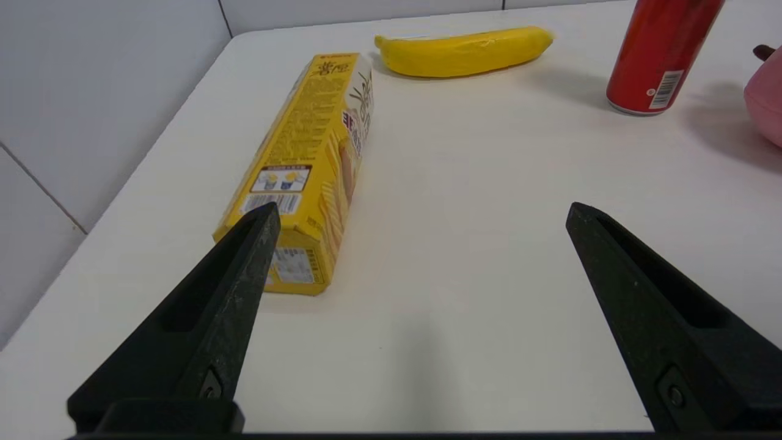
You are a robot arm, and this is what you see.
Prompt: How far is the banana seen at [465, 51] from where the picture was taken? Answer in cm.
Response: 40.4 centimetres

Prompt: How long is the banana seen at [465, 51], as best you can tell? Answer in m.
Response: 0.181 metres

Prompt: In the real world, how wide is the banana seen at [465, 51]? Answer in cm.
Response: 4.2 centimetres

